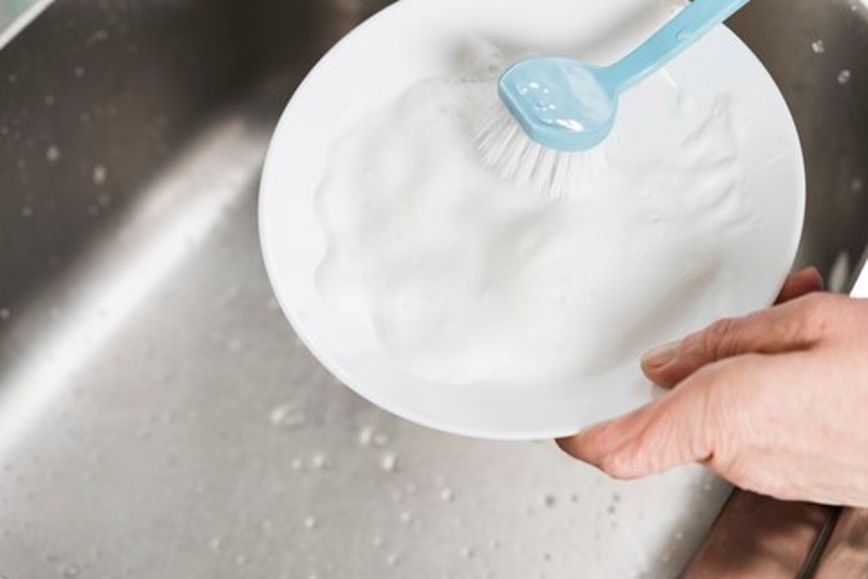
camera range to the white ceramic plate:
847 mm
